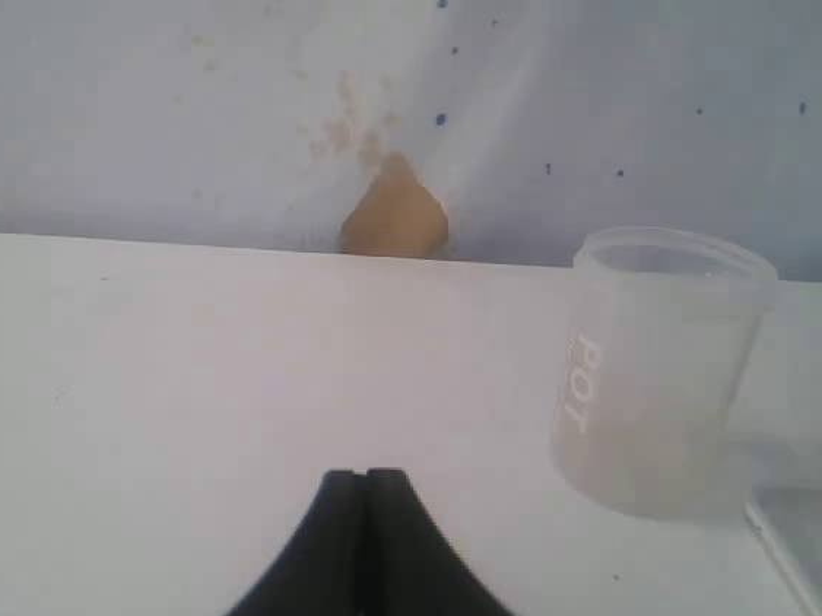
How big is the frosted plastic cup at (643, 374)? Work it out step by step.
True size ≈ 15.2 cm
Opposite edges: (603, 504), (688, 232)
Apparent size = √((688 - 603)² + (504 - 232)²) = 285 px
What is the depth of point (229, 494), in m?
0.383
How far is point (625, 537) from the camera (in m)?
0.372
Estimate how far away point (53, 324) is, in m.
0.530
